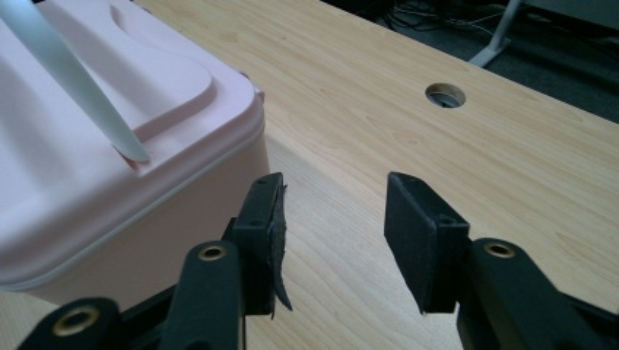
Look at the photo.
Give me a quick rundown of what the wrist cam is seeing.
A pale pink plastic container with a lid and a light grey-green handle sits on the left of a light wooden desk. Two black gripper fingers reach in from the bottom edge, open with nothing between them. Some cables and a metal leg are visible on the dark floor past the desk.

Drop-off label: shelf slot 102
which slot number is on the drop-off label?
The drop-off label says slot 102.

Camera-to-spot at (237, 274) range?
6.1 centimetres

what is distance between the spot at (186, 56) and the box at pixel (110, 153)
9.1 centimetres

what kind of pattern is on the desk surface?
light wood grain

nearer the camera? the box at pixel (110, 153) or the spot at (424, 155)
the box at pixel (110, 153)

